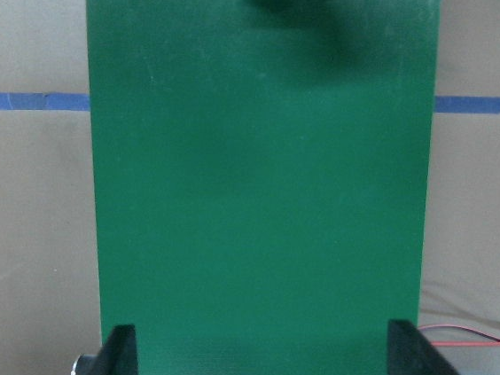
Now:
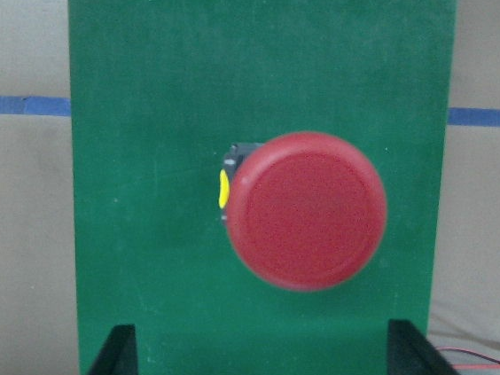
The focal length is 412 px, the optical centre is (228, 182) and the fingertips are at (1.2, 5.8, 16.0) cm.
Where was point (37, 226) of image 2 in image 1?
[59, 213]
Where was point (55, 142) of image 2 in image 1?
[75, 134]
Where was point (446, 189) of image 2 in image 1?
[439, 175]
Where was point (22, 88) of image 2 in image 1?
[44, 86]
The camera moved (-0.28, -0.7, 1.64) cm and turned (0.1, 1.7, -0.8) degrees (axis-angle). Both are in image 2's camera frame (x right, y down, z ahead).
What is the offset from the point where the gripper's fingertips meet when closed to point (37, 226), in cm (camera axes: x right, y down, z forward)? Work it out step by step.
Same point in image 1: (59, 213)
Lens distortion: small
Without the rotation = (59, 213) rotated by (-0.1, -1.7, 0.8) degrees = (44, 212)
Parallax in y = 212 - 226 = -14 px
Pixels from centre = 212 - 182 = 30 px
Depth = (focal length * move down - pixels from centre * move ahead) / parallax = (412 * (-0.7) - 30 * 1.64) / (-14) = (-288.4 - 49.2) / (-14) = -337.6 / (-14) = 24.1 cm
Right of the camera = (x - centre x) * depth / focal length = (37 - 228) * 24.1 / 412 = -11.2 cm
Down from the camera = (y - centre y) * depth / focal length = (226 - 182) * 24.1 / 412 = 2.6 cm
Offset = (right, down, depth) - fingertips = (-11.2, 2.6, 24.1) - (1.2, 5.8, 16.0) = (-12.4, -3.2, 8.1) cm
Is that point where the fingertips would close? no
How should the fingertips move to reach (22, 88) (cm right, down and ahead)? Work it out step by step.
Same point in image 1: (44, 86)
Lens distortion: small
Without the rotation = (44, 86) rotated by (-0.1, -1.7, 0.8) degrees = (31, 83)
Parallax in x = 31 - 22 = 9 px, too small to triangulate
Estimated depth ≈ 22.8 cm
Right of the camera = (x - centre x) * depth / focal length = (22 - 228) * 22.8 / 412 = -11.4 cm
Down from the camera = (y - centre y) * depth / focal length = (88 - 182) * 22.8 / 412 = -5.2 cm
Offset = (right, down, depth) - fingertips = (-11.4, -5.2, 22.8) - (1.2, 5.8, 16.0) = (-12.6, -11.0, 6.8) cm
Is that point where the fingertips would close? no
